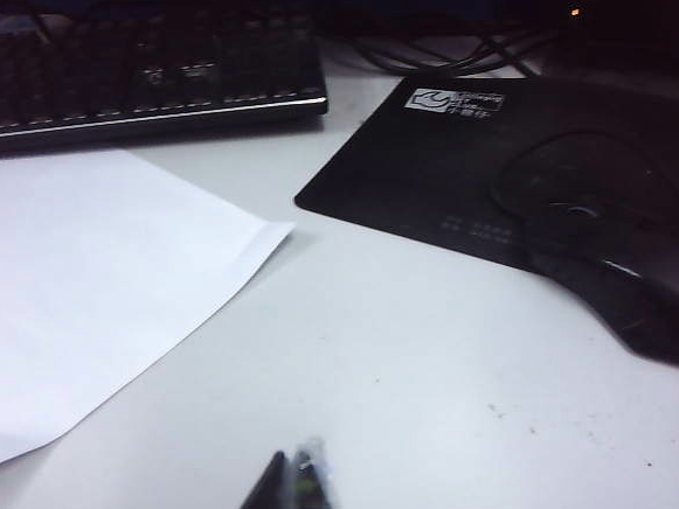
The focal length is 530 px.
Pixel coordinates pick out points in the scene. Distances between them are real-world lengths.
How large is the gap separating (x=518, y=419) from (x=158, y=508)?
0.146 metres

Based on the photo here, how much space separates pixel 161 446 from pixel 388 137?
0.877ft

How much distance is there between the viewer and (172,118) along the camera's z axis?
0.377 metres

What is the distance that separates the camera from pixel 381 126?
410 millimetres

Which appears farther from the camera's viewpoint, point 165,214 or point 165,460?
point 165,214

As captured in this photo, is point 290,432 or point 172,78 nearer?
point 290,432

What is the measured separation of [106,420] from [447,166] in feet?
0.840

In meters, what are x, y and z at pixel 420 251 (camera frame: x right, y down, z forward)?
(0.046, -0.002, 0.304)

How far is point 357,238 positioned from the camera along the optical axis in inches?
12.33

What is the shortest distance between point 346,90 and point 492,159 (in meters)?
0.158

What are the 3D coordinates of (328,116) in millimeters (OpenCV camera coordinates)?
(-8, -112, 429)

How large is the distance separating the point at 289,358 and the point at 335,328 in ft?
0.092

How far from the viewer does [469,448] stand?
21.3 cm

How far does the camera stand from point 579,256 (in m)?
0.258

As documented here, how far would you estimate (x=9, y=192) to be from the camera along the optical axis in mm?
357

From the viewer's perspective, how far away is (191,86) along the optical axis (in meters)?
0.392

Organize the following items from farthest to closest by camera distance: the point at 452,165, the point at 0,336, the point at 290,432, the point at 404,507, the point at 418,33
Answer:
the point at 418,33 → the point at 452,165 → the point at 0,336 → the point at 290,432 → the point at 404,507

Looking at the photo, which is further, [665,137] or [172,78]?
[172,78]

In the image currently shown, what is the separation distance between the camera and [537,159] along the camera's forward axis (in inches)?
14.20

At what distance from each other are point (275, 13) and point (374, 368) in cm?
33.5

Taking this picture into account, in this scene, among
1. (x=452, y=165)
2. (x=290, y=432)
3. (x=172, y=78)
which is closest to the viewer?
(x=290, y=432)

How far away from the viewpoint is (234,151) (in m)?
0.391

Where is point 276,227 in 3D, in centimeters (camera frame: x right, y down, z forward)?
(-3.8, -1.7, 32.3)
